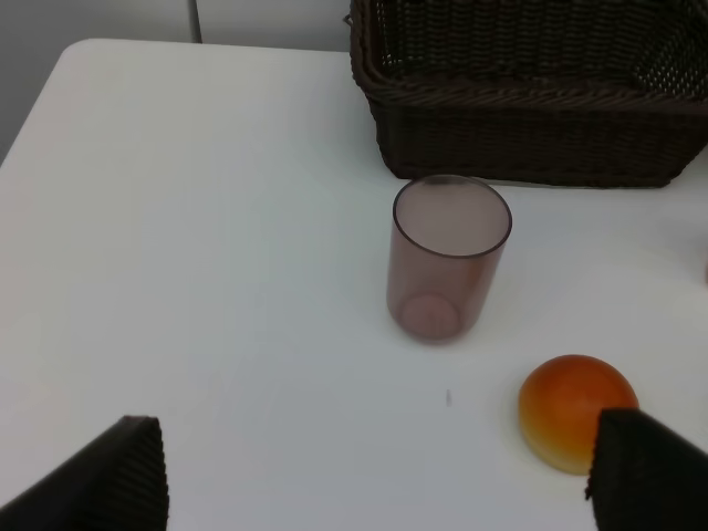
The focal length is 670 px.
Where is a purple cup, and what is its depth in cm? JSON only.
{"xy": [448, 260], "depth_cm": 37.9}
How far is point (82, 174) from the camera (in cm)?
55.0
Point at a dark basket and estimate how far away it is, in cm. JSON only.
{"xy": [520, 133], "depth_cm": 49.8}
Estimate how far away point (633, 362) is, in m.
0.456
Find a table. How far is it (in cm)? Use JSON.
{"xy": [200, 278], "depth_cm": 48.7}
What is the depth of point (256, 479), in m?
0.392
